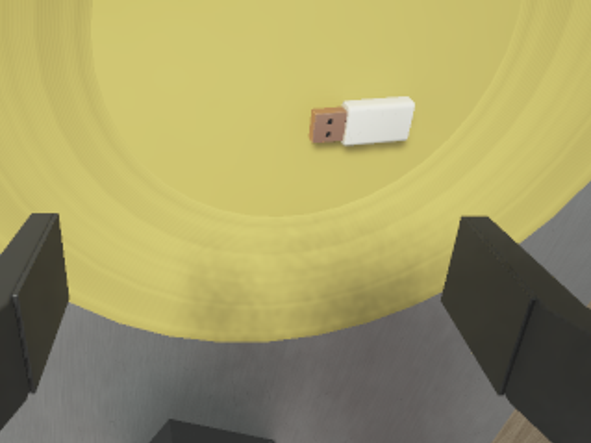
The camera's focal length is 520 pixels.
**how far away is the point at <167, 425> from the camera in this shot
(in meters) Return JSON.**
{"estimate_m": 0.287}

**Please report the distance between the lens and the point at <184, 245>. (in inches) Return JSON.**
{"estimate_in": 8.0}

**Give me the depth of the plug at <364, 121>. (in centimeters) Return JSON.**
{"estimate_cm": 19.1}

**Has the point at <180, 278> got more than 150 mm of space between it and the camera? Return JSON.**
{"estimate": true}

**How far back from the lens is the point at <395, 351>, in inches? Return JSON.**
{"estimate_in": 12.1}

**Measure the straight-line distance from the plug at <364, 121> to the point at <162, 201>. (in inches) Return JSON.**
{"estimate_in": 3.1}

